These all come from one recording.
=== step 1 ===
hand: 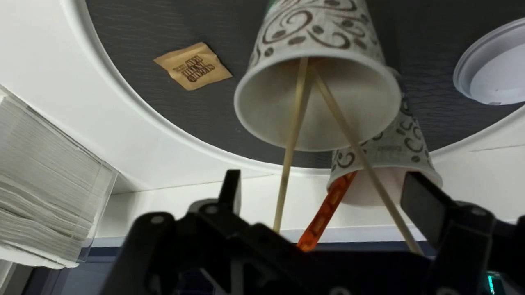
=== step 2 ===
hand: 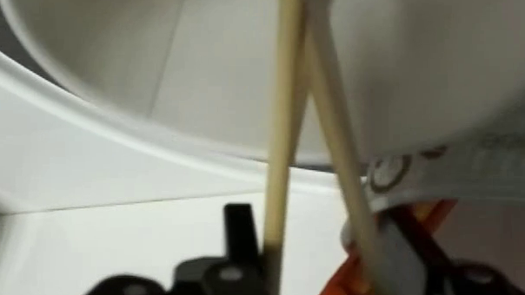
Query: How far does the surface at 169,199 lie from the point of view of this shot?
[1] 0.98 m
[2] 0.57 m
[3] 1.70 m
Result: 2
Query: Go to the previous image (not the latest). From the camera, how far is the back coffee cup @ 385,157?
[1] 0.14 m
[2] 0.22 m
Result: 2
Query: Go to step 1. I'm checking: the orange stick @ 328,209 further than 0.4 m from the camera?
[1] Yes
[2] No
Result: 2
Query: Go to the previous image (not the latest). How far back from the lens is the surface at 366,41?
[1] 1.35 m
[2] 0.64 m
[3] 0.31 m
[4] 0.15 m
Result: 4
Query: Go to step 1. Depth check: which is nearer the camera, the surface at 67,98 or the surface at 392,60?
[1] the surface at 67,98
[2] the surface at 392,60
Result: 2
